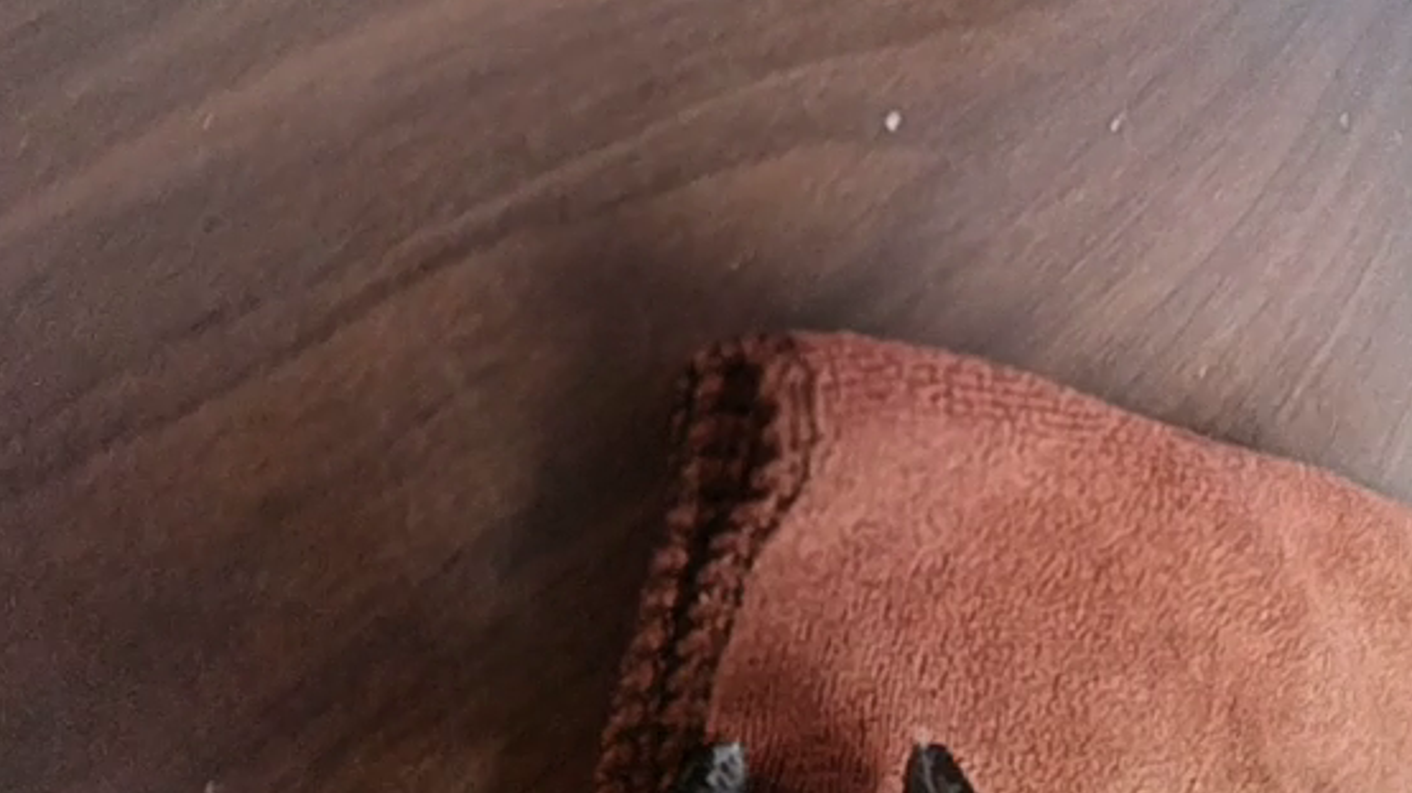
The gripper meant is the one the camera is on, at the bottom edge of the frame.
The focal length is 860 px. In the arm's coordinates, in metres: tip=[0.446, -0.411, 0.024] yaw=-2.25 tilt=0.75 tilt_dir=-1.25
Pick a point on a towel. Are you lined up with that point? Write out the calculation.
Towel: at (1125, 669)
Spot straight below the gripper: (784, 760)
Gap right in the image ~ 0.060 m
Gap up in the image ~ 0.006 m
Image right, in the arm's axes = (cos(yaw), sin(yaw)) = (cos(-2.25), sin(-2.25)) = (-0.628, -0.778)
Image up, in the arm's axes = (-sin(yaw), cos(yaw)) = (0.778, -0.628)
Move = gap right * image right + gap up * image up = 0.060 * (-0.628, -0.778) + 0.006 * (0.778, -0.628) = (-0.033, -0.050) m
Target = tip + move = (0.446, -0.411) + (-0.033, -0.050) = (0.413, -0.461) m
Length of the move = sqrt((-0.033)**2 + (-0.050)**2) = 0.060 m
Lined up (within 0.02 m)? 0.060 >= 0.02, so no
